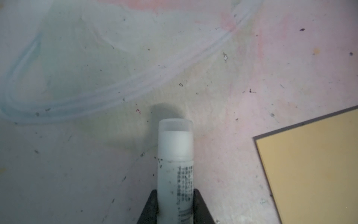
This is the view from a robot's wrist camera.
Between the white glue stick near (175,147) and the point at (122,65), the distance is 0.09 meters.
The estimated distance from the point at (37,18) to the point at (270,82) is 0.22 meters.
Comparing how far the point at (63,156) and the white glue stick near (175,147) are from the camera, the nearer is the white glue stick near (175,147).
